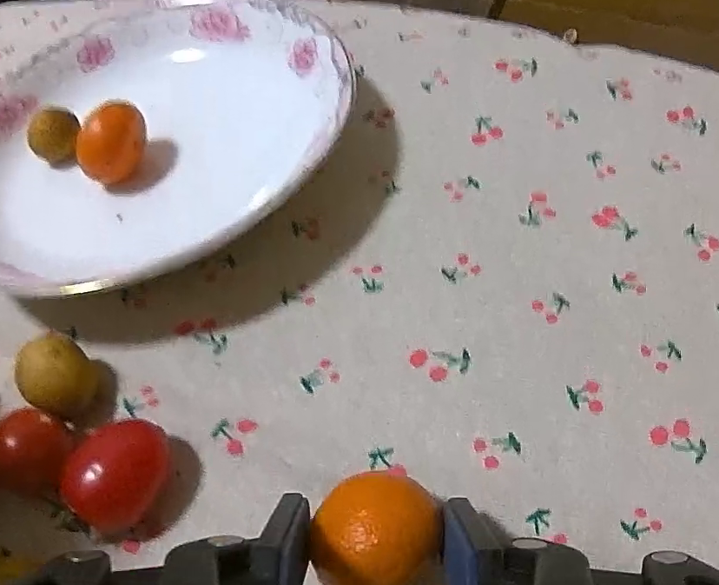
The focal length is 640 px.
Looking through the camera, the point at 571,481 is about 182 mm away.
Measured from the camera, the cherry-print cloth located at 583,280 is 223 mm away.
The small orange located at 112,141 lies at roughly 246 mm from the camera.
For the brown round fruit located at 54,134 versus the point at 275,345, closer to the camera is the point at 275,345.
